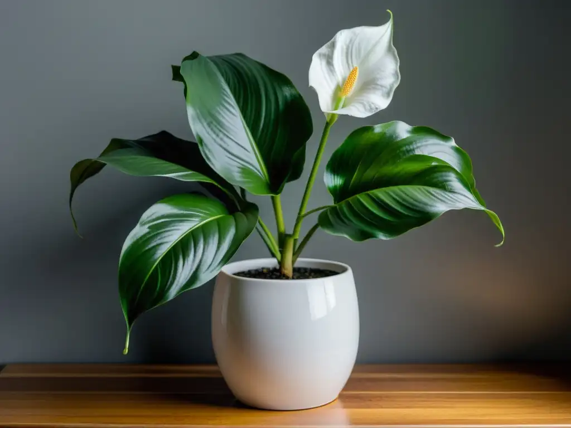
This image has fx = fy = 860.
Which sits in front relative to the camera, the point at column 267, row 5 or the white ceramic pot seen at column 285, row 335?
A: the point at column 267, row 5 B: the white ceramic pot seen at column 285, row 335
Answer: B
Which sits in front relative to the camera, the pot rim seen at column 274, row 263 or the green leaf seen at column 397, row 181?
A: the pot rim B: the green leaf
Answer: B
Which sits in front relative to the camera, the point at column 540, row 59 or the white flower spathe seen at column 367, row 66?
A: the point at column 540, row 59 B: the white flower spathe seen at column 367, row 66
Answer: B
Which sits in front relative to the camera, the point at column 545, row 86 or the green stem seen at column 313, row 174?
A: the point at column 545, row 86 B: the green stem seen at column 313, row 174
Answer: B
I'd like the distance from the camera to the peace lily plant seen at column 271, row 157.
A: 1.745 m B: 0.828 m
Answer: B
